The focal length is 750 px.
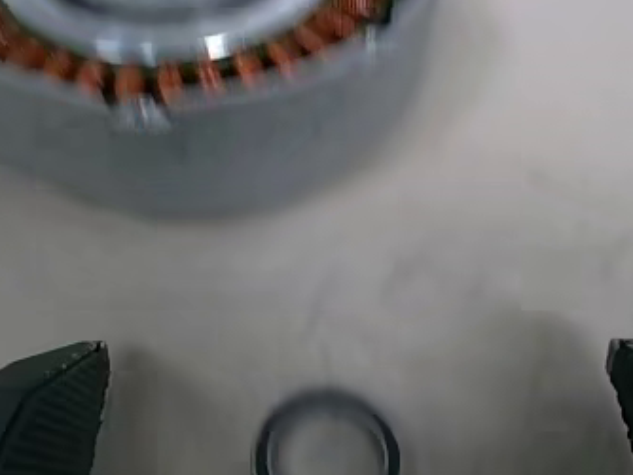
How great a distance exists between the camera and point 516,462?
10.0 cm

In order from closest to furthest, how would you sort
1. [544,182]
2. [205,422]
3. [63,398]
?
[63,398] < [205,422] < [544,182]

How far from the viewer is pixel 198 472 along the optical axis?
0.096 metres

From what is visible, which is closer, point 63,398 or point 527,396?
point 63,398

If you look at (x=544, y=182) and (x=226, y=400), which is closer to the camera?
(x=226, y=400)

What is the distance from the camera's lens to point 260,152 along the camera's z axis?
11.5 cm

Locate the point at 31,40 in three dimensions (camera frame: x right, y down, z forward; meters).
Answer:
(-0.043, -0.030, 0.112)

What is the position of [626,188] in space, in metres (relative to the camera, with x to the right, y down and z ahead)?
(0.052, -0.008, 0.129)

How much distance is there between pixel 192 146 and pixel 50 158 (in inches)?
0.91

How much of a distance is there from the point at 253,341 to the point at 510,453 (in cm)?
3.9

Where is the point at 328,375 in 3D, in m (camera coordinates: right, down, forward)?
(0.002, 0.020, 0.105)

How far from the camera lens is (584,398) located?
0.350ft

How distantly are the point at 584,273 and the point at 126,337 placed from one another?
2.79 inches

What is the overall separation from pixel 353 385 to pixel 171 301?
29 mm

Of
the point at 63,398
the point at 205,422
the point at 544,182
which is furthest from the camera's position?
the point at 544,182

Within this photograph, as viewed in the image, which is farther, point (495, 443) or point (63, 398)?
point (495, 443)

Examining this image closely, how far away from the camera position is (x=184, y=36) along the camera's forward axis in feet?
0.367

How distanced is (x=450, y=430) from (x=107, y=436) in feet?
0.153

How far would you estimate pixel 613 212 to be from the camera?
126mm

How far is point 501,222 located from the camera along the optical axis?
0.124m

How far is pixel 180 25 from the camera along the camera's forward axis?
0.113 metres

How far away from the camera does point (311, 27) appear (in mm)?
118

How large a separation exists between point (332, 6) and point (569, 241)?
0.053 meters
